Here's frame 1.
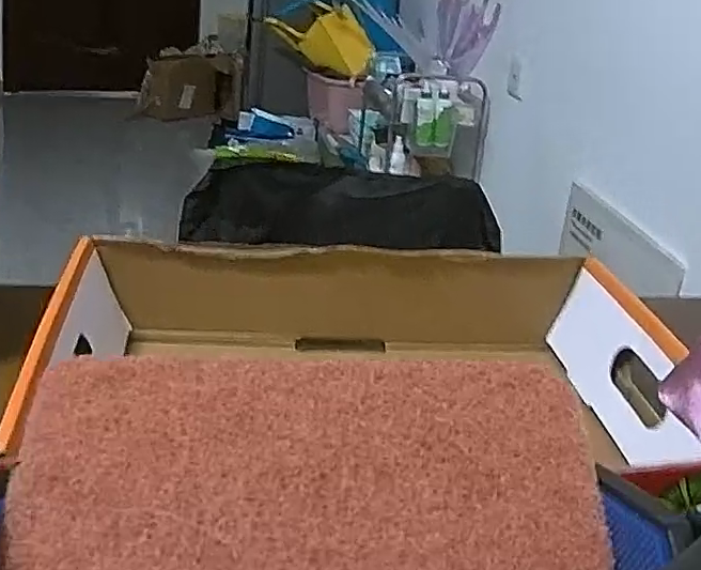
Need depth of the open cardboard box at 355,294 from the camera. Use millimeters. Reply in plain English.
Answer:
503 mm or so.
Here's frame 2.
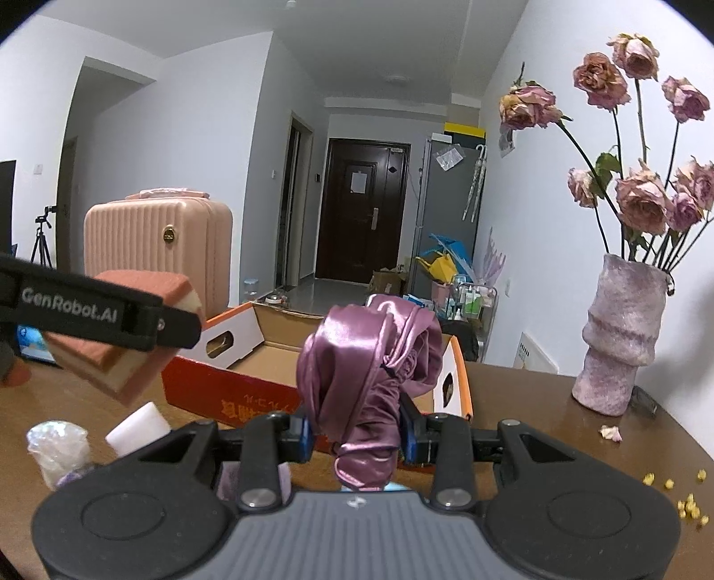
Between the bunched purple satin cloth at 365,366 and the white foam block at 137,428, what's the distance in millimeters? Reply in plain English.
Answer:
Around 236 mm.
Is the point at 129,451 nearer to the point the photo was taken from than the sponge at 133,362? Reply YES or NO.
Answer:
NO
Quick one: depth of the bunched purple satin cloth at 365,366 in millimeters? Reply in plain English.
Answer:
The bunched purple satin cloth at 365,366 sits about 98 mm away.
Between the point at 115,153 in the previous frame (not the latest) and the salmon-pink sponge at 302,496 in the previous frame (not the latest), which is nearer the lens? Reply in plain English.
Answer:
The salmon-pink sponge at 302,496 in the previous frame (not the latest), it seems.
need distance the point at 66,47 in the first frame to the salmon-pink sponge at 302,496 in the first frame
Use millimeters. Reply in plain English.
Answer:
Looks like 4758 mm.
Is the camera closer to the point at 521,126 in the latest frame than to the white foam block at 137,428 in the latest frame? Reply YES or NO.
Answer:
NO
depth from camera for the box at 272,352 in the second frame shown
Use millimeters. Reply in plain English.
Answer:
Estimated at 511 mm.
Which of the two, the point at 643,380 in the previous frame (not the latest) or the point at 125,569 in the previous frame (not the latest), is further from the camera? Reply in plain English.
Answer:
Looks like the point at 643,380 in the previous frame (not the latest).
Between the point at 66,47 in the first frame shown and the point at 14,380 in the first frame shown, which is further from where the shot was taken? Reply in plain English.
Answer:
Looks like the point at 66,47 in the first frame shown.
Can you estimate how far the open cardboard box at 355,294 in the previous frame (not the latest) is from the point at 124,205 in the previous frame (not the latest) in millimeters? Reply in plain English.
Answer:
2515 mm
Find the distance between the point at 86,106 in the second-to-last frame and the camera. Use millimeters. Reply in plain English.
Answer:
4184 mm from the camera.
